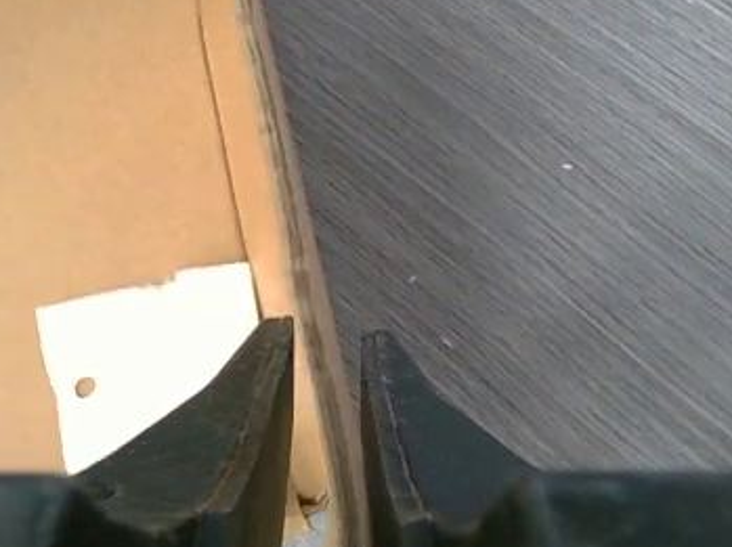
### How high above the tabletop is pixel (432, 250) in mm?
Measured up from the tabletop, pixel (432, 250) is at 0 mm.

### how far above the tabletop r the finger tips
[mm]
To bring its tips level with the tabletop, the hand must descend 101 mm.

